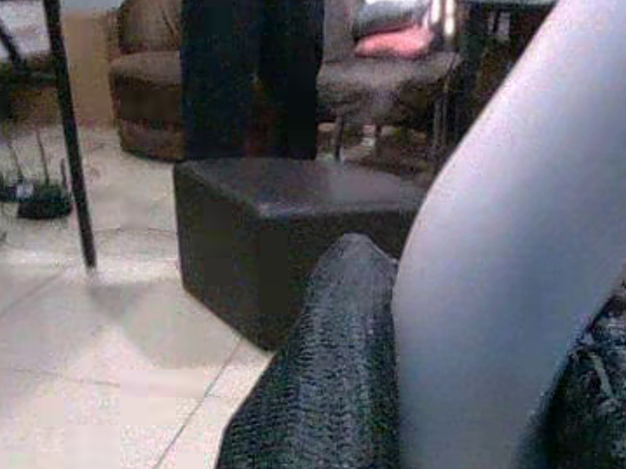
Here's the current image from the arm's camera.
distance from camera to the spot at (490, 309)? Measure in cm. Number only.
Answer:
6.9
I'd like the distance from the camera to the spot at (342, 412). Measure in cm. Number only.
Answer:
6.4
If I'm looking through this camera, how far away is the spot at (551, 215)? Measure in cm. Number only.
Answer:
6.5
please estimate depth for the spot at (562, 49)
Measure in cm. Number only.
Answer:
6.6
